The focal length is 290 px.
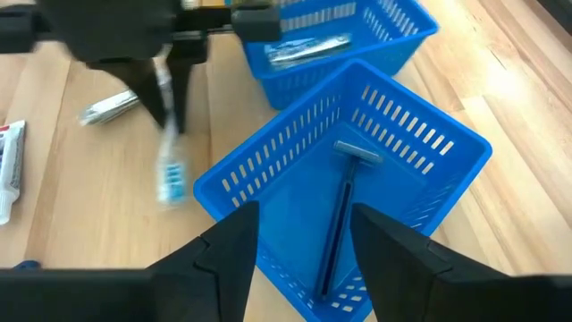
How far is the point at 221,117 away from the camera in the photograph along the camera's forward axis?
259 millimetres

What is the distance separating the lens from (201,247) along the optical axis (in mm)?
68

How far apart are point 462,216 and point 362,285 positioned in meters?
0.106

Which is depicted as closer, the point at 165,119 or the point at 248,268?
the point at 248,268

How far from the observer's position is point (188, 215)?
0.217 metres

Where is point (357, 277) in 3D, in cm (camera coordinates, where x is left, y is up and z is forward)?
(-4.8, -7.6, 18.9)

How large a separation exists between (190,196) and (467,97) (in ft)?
0.868

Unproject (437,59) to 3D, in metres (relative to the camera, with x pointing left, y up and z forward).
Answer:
(-0.157, 0.105, 0.293)

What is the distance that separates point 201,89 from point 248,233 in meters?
0.220

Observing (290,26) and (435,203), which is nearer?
(435,203)

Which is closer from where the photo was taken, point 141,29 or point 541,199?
point 141,29

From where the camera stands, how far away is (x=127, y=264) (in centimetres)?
20.0

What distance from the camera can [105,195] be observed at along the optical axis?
0.737ft

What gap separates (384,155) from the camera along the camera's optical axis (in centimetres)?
23.7

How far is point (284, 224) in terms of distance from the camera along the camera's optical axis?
211 millimetres

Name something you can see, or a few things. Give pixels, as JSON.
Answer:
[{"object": "dark razor", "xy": [344, 210]}]

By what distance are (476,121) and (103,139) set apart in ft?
1.083

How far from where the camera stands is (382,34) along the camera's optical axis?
0.280m
